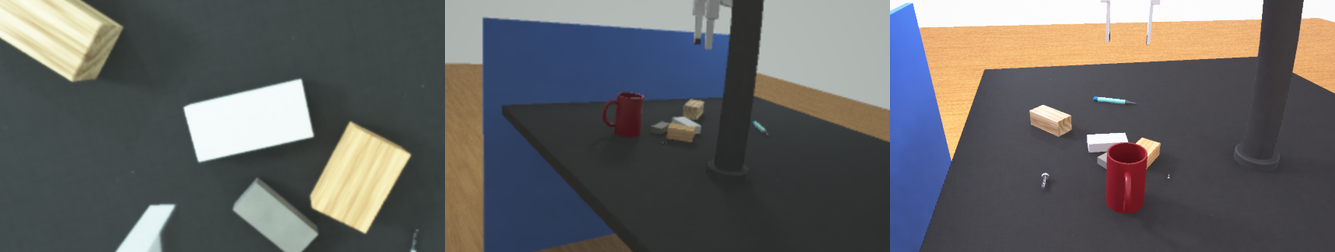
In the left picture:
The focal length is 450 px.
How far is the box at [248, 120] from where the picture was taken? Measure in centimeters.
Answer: 32.6 cm, roughly.
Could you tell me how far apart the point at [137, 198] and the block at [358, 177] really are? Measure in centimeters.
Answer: 17.8 cm
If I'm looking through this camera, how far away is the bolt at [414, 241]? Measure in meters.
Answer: I'd estimate 0.340 m.
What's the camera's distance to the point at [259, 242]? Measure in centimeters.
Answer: It's about 36.2 cm away.
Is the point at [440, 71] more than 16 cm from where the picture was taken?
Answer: Yes
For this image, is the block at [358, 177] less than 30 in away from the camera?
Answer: Yes
